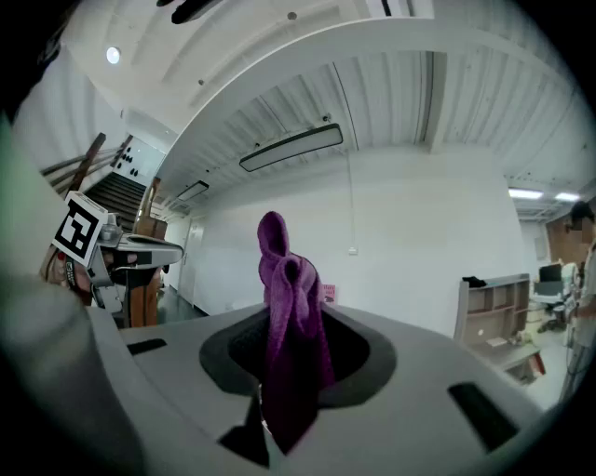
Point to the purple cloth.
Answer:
(285, 279)

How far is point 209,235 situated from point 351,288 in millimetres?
2571

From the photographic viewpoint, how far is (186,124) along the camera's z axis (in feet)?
3.477

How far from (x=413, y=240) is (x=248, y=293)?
6.310 feet

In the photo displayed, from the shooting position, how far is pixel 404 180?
46.15 inches

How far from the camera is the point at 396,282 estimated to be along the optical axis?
1023 millimetres

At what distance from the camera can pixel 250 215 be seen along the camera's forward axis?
203.4 centimetres

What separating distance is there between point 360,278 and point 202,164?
2.677 m

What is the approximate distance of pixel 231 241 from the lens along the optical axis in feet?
6.849

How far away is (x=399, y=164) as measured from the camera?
1.226 meters

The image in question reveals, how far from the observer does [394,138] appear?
1225 mm

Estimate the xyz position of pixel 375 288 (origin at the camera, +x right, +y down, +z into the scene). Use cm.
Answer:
(66.5, 45.3, 108.8)

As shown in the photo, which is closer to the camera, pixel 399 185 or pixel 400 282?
pixel 400 282

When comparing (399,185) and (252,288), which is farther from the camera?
(252,288)

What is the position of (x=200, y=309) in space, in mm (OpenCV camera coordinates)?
(-1795, 1332, 2099)

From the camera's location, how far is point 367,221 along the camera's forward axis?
49.83 inches

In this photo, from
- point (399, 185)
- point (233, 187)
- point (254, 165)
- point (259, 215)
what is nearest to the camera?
point (399, 185)

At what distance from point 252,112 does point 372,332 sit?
1.769 meters
